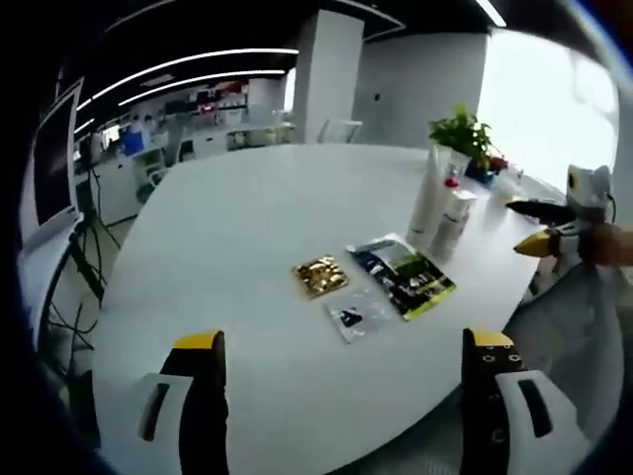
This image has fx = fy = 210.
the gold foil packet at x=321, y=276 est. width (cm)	6.2
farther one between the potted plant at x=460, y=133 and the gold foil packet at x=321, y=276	potted plant
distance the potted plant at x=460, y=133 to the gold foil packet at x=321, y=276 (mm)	1047
